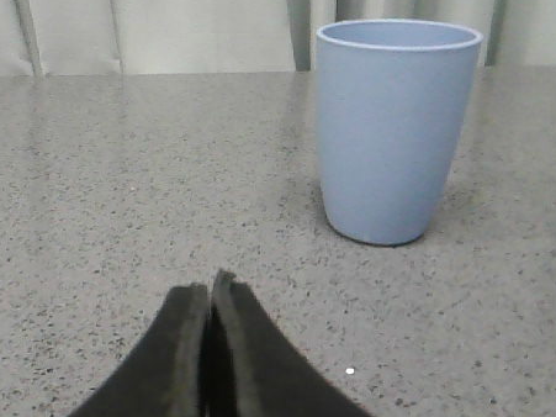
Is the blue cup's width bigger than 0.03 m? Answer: yes
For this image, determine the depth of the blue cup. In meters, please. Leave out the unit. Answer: 0.269
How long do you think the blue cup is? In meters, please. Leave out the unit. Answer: 0.119
